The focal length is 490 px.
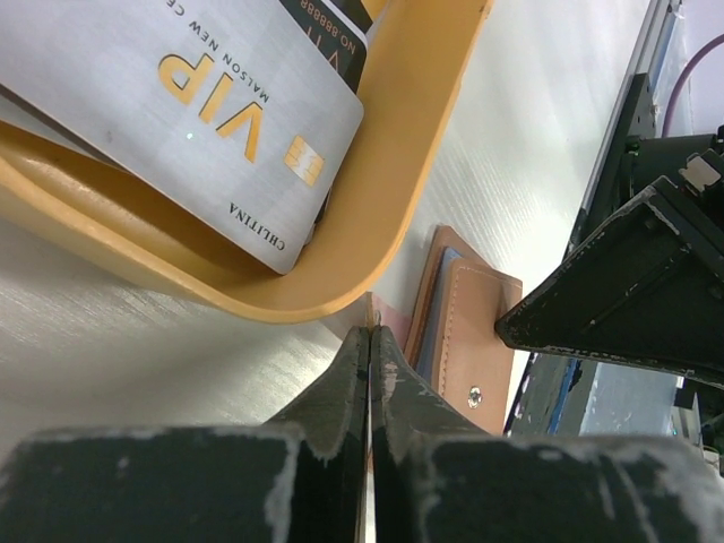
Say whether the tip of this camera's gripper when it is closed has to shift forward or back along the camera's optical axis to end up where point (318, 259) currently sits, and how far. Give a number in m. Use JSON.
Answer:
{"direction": "back", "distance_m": 0.028}

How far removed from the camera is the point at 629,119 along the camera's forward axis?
1.268ft

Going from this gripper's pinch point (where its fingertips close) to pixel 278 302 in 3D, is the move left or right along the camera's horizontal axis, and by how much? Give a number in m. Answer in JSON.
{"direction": "left", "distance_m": 0.020}

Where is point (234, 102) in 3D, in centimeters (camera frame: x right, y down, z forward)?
(-2.7, -3.7, 10.6)

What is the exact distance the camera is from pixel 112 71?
0.09 metres

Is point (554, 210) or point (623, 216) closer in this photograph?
point (623, 216)

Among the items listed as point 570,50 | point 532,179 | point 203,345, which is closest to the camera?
point 203,345

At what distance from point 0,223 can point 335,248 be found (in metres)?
0.07

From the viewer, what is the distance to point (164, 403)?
0.12 metres

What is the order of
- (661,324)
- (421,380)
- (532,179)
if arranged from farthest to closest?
(532,179) > (661,324) > (421,380)

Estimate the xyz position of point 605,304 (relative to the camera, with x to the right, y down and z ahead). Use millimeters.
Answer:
(88, 12, 172)

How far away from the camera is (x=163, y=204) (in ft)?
0.37

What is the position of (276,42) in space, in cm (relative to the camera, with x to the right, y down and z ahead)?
(-2.0, -5.3, 11.3)

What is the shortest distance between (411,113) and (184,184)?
0.06 meters

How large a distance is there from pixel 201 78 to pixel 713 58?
0.71 metres

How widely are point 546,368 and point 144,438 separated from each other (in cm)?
31.3

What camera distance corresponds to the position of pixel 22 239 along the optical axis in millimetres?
97

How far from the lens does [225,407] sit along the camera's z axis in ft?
0.44

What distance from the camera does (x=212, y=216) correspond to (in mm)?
105

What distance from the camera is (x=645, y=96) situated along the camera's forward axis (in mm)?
412

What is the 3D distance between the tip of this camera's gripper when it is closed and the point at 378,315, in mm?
30

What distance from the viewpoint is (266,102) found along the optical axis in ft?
0.37

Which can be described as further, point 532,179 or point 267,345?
point 532,179

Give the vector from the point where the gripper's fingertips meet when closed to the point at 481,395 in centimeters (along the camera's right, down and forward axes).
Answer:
(4.5, 3.1, 4.5)

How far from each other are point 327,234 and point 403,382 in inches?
1.87

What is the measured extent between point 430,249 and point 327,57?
0.318 ft
